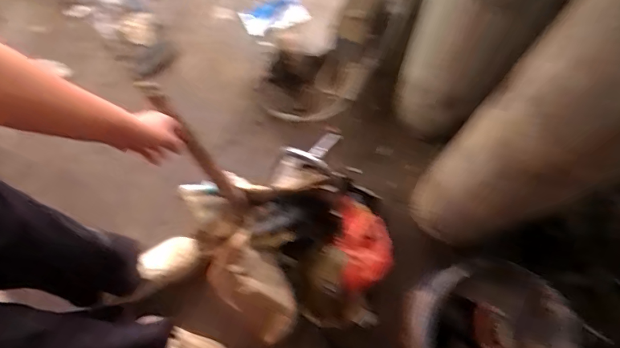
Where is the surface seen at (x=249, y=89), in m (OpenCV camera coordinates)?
(-0.186, -0.260, 1.360)

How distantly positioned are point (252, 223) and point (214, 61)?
1.976ft

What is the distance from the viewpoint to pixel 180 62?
4.578 feet

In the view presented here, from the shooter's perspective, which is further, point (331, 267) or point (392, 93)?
point (392, 93)

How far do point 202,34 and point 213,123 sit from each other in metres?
0.319

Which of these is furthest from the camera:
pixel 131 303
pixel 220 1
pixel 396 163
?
pixel 220 1

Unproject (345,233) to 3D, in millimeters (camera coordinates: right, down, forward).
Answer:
(83, 142, 1049)

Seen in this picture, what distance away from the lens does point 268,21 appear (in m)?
1.423

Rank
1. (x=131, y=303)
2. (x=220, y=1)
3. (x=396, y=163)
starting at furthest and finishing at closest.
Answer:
(x=220, y=1), (x=396, y=163), (x=131, y=303)

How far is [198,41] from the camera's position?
4.647ft

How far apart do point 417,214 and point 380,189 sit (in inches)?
5.72

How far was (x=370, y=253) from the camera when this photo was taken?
100.5 cm

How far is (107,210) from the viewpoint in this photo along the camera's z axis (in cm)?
124.5

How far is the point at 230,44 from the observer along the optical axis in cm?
139.2

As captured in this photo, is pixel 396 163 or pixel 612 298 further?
pixel 396 163

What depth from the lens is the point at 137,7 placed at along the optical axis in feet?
4.732

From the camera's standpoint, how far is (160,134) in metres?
0.648

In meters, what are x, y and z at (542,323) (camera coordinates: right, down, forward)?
(0.424, 0.273, 0.806)

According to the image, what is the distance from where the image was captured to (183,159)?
1.246 metres

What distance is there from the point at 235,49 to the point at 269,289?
76.1 cm

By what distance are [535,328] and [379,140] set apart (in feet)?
2.223

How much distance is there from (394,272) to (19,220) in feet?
2.712

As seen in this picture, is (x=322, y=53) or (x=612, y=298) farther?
(x=322, y=53)
